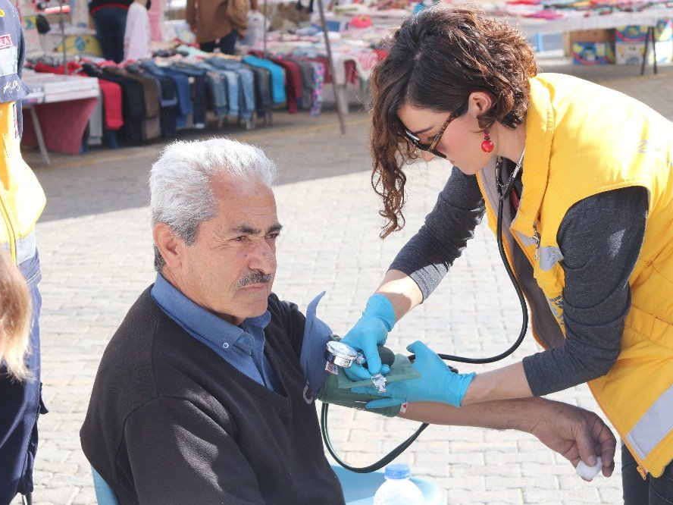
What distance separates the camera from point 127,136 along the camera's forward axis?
9.87 meters

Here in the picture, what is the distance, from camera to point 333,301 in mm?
5238

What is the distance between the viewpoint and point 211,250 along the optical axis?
2086mm

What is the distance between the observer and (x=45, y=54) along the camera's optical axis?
1024cm

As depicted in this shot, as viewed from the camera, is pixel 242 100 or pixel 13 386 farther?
pixel 242 100

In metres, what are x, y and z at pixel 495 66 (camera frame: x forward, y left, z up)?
(1.90, -0.33, 0.39)

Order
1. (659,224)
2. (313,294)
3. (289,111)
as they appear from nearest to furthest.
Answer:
1. (659,224)
2. (313,294)
3. (289,111)

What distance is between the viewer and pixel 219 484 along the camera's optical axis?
1813 mm

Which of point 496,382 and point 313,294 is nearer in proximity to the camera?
point 496,382

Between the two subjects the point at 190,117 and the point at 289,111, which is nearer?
the point at 190,117

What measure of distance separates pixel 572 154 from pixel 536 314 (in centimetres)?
68

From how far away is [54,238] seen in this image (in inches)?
264

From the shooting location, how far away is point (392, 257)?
5.99 metres

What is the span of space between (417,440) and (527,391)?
1.77 m

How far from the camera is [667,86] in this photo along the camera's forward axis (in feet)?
39.3

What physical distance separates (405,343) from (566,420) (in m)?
2.32

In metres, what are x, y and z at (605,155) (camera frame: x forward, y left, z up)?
(1.82, -0.54, 0.19)

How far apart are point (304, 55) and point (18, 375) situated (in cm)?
947

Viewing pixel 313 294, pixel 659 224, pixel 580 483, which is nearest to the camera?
pixel 659 224

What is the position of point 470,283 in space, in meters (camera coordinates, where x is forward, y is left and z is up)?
(5.51, -0.81, -0.19)

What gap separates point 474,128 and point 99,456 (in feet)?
3.53

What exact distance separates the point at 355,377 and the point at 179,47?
9.31m

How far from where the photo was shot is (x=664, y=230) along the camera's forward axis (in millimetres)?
1888
